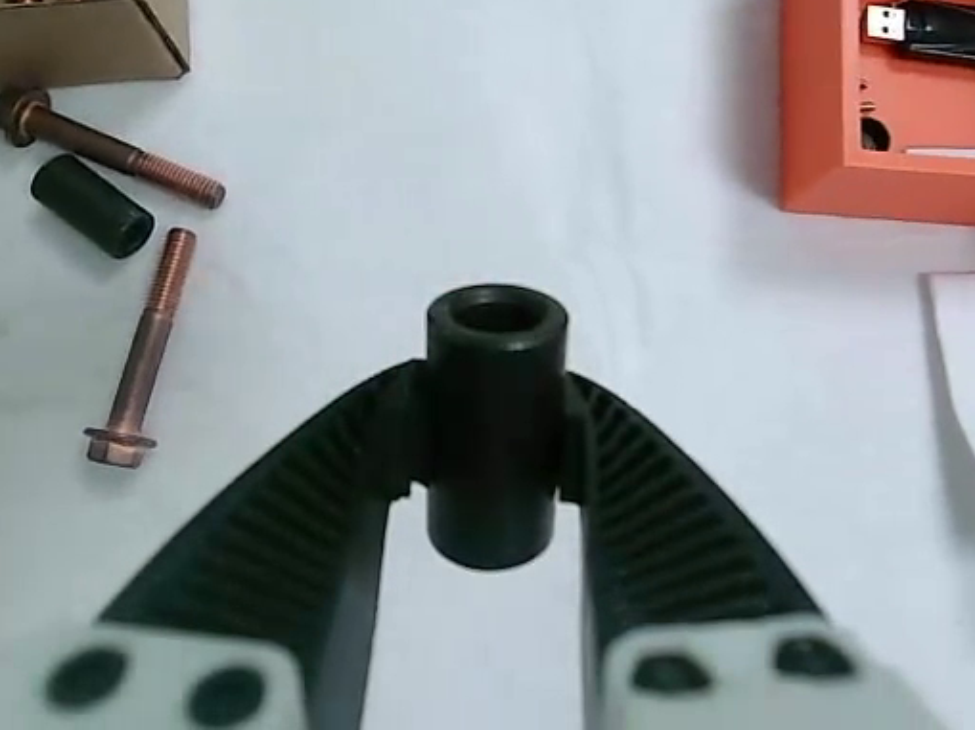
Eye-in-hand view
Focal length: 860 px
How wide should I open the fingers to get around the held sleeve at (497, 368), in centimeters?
2.0 centimeters

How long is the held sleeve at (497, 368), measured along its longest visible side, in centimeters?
4.6 centimeters

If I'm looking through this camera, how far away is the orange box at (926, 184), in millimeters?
262 millimeters

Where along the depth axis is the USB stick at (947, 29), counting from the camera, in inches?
11.8 inches

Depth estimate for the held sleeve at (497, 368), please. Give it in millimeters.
124 millimeters

